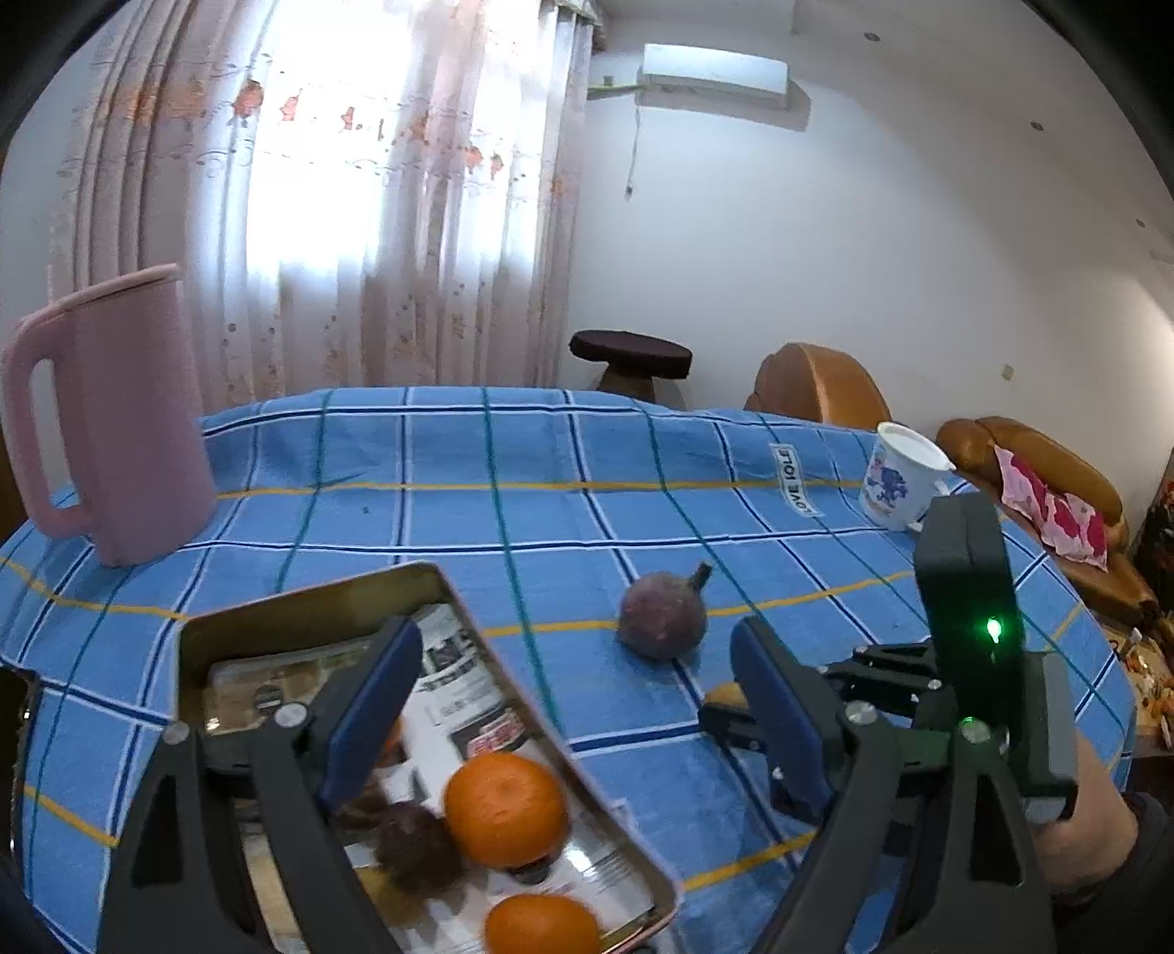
Scanning the image like a line of Arabic text, which would you come to first, the purple fruit at 662,610 or the white cup?
[A] the white cup
[B] the purple fruit
A
Which way should the white cup be pushed to move it toward the nearest side edge of the photo, right or left?
[A] right
[B] left
A
A rope from the camera is just long enough to reach the white cup. Would it reach the purple fruit at 662,610 too?
[A] no
[B] yes
B
